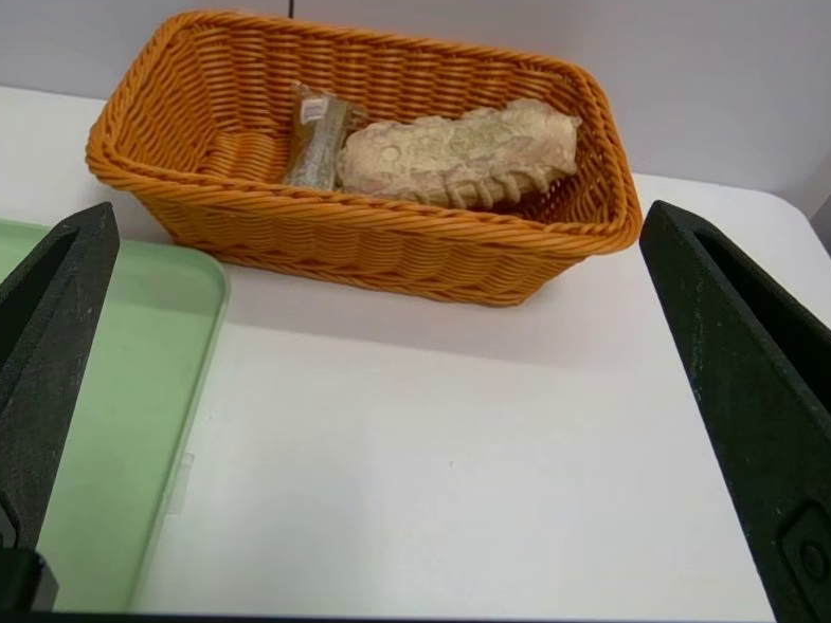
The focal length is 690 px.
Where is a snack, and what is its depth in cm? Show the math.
Position in the image: (474, 161)
Edge pixels: (341, 180), (576, 142)
Size in the image = sqrt((576 - 341)^2 + (180 - 142)^2) = 238 px
Physical size: about 14.1 cm
Distance = focal length * physical size / size in the image = 690 * 14.1 / 238 = 40.9 cm
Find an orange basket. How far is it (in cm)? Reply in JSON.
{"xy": [187, 147], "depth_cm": 46.8}
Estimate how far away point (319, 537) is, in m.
0.31
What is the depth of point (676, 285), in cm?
11.7
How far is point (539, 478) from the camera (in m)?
0.34
